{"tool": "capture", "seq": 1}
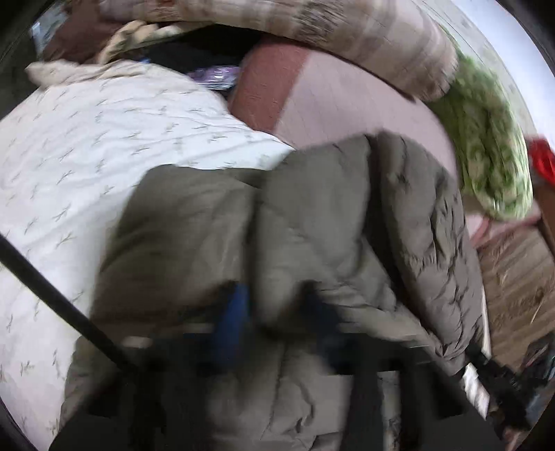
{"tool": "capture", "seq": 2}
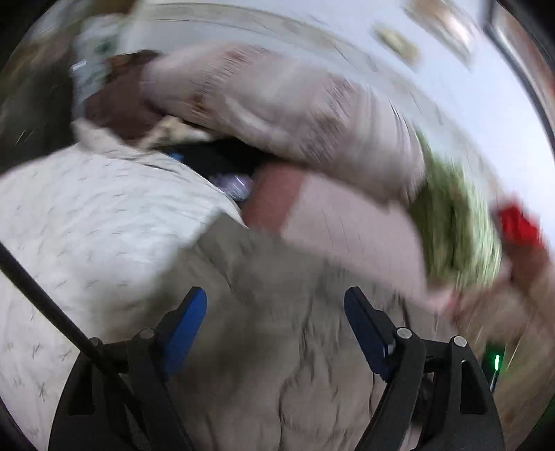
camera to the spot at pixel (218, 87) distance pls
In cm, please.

37

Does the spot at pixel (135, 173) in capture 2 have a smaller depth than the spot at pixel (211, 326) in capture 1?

No.

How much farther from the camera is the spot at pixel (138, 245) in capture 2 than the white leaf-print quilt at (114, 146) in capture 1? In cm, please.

9

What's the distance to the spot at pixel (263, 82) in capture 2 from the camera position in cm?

39

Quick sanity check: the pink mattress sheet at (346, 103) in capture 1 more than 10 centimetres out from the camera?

Yes.

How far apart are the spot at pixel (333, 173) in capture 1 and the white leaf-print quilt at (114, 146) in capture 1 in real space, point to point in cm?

26

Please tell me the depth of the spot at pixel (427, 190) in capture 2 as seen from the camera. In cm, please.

53

